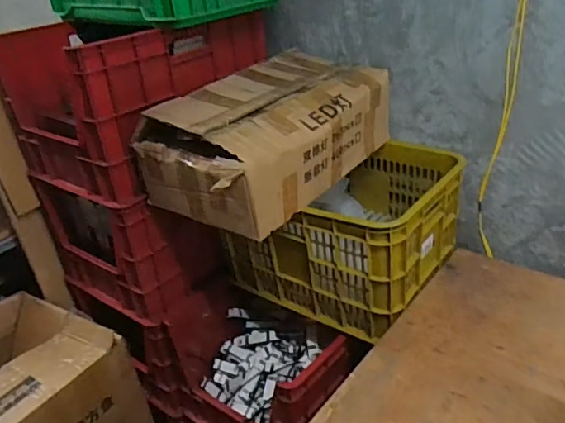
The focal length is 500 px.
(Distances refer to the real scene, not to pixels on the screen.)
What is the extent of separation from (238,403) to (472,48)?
101.1cm

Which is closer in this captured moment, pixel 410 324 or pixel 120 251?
pixel 410 324

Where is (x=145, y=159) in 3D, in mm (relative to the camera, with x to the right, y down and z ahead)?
(-281, -106, 1036)

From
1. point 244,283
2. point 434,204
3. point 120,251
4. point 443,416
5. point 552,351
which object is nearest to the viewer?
point 443,416

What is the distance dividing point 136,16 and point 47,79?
0.346 meters

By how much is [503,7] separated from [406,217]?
1.573 feet

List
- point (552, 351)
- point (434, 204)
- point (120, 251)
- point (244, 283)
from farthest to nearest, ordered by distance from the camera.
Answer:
1. point (244, 283)
2. point (120, 251)
3. point (434, 204)
4. point (552, 351)

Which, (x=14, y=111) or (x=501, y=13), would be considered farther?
(x=14, y=111)

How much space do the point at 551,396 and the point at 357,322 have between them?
1.310 feet

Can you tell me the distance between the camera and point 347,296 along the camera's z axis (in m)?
1.096

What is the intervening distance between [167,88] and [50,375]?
0.721 m

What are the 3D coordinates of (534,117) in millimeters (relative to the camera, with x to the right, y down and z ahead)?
(535, -200, 1072)

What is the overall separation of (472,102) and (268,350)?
0.814 metres

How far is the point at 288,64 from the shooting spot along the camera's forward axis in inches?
48.48

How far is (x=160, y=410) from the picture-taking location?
56.87 inches

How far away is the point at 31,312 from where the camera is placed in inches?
58.85

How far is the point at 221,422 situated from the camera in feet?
4.358

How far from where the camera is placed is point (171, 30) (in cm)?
110.3

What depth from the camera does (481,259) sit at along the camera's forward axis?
120.6 cm

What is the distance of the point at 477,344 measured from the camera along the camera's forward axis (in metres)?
0.972

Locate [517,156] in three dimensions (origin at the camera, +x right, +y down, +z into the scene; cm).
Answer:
(52.4, -12.2, 112.3)

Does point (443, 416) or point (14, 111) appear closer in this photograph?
point (443, 416)

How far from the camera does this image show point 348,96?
3.626 feet
